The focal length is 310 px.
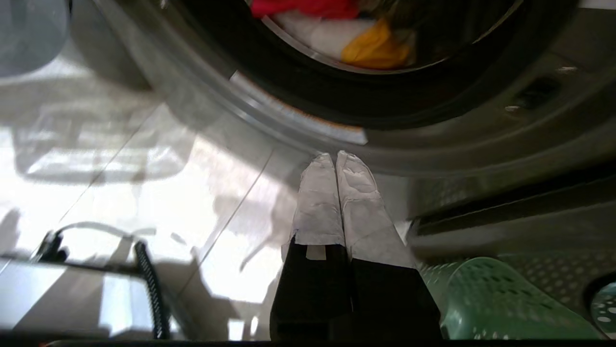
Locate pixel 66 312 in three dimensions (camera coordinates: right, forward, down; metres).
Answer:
(-0.377, 0.474, 0.213)

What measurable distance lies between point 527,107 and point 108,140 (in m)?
0.913

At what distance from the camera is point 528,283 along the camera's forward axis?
50.2 centimetres

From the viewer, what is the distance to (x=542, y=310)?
1.793 ft

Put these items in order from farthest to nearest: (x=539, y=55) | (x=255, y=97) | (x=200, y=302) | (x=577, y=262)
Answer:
(x=200, y=302), (x=255, y=97), (x=577, y=262), (x=539, y=55)

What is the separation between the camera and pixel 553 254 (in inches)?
16.32

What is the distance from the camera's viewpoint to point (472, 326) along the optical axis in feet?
2.518

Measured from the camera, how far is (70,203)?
76.9 centimetres

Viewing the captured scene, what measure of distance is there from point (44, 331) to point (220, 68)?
48.3 centimetres

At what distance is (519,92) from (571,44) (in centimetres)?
6.0

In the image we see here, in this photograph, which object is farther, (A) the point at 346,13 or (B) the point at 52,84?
(B) the point at 52,84

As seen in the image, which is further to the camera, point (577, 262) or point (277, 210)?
point (277, 210)

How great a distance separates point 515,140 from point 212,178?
27.25 inches

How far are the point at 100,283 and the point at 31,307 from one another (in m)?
0.095

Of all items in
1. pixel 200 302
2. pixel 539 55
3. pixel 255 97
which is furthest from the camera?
pixel 200 302

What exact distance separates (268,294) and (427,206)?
43.8 centimetres

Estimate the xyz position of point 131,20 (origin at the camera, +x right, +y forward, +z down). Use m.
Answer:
(-0.260, 0.447, -0.224)

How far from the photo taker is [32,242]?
735 millimetres

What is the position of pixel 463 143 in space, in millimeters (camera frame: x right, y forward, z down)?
(193, 386, -39)

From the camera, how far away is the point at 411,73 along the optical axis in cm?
46.0

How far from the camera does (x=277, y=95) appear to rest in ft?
1.642

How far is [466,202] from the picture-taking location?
0.481m

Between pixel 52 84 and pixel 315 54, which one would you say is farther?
pixel 52 84
